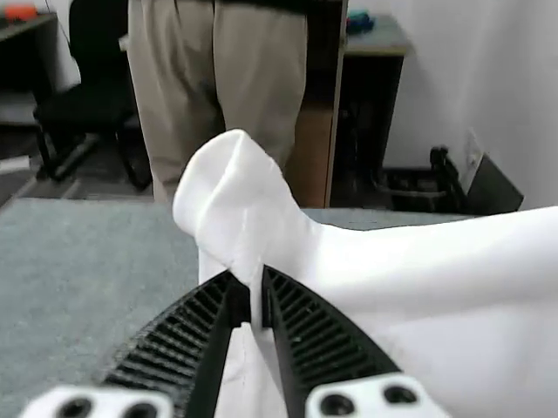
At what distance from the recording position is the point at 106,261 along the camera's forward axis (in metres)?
0.583

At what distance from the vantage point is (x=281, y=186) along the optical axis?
15.2 centimetres

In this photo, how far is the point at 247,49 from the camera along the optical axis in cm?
70.8

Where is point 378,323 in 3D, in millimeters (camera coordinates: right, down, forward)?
(44, 48, 160)

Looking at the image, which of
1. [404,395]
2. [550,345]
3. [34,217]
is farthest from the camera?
[34,217]

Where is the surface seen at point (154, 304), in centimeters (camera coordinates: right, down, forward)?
(-14.7, 12.8, 51.2)

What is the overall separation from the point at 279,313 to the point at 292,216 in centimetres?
5.8

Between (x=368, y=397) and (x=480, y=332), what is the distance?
0.353 feet

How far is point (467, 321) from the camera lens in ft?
0.516

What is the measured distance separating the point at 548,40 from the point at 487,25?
0.244 metres

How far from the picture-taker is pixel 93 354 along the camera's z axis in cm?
46.4

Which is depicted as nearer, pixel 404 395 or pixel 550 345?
pixel 404 395

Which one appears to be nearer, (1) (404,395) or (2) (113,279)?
(1) (404,395)

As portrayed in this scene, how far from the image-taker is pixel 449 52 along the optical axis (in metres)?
1.194

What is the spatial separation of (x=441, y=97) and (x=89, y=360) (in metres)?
1.237

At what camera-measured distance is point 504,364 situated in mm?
154

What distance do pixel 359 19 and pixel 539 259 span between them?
116.8 cm

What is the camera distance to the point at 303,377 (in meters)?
0.082

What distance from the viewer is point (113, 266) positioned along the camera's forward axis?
1.887ft

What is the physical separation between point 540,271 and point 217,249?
0.395 ft

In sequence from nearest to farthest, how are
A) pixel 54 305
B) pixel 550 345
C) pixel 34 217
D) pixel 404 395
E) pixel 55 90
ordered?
pixel 404 395, pixel 550 345, pixel 54 305, pixel 34 217, pixel 55 90

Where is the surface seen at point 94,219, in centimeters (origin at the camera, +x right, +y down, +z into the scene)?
(-29.2, 2.6, 66.8)

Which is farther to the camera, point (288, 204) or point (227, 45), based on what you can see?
point (227, 45)
